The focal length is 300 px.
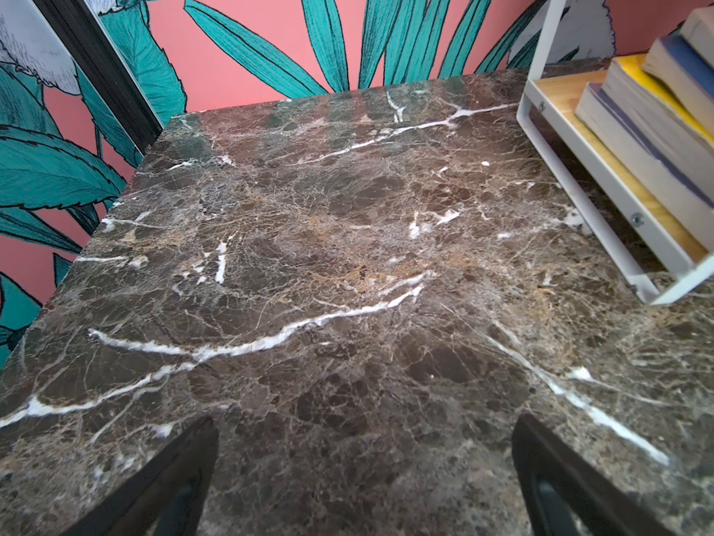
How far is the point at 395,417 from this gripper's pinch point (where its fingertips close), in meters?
0.066

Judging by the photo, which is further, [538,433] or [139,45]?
[139,45]

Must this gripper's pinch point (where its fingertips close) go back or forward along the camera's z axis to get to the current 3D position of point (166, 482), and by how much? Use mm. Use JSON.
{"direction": "back", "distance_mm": 22}

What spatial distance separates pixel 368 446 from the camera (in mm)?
148

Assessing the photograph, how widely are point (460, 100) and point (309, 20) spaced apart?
189mm

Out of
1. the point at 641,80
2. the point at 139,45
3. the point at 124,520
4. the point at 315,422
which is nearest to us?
the point at 124,520

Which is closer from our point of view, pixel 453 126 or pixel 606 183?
pixel 606 183

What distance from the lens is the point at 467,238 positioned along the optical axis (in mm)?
215

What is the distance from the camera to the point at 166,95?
0.386 m

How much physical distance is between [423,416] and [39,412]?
0.219 m

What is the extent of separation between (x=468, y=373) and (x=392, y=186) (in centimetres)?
15.6

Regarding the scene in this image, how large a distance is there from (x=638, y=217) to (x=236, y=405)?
9.68 inches

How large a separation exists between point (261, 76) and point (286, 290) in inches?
11.64

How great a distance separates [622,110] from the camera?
0.190 meters

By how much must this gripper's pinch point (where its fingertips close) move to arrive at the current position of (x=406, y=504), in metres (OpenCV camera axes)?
(0.021, 0.048, 0.038)

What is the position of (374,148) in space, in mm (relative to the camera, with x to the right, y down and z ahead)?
(17, -111, 295)

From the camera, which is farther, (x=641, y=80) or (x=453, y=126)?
(x=453, y=126)

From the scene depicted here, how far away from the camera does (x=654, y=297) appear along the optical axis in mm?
166

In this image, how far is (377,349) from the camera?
176 millimetres

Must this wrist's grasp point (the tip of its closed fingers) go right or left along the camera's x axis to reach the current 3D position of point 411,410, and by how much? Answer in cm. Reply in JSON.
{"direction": "right", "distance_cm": 2.7}

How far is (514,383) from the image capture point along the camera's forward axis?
15.6 centimetres

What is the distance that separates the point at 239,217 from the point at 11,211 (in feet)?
0.644

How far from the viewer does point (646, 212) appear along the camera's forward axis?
0.163m

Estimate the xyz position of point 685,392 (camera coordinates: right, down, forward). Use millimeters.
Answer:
(159, 56, 144)

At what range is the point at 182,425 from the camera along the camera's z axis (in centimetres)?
16.6

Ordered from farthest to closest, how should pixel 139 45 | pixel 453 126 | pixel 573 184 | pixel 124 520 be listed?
pixel 139 45 → pixel 453 126 → pixel 573 184 → pixel 124 520

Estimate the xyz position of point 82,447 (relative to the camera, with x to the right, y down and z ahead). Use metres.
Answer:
(-0.146, 0.089, 0.166)
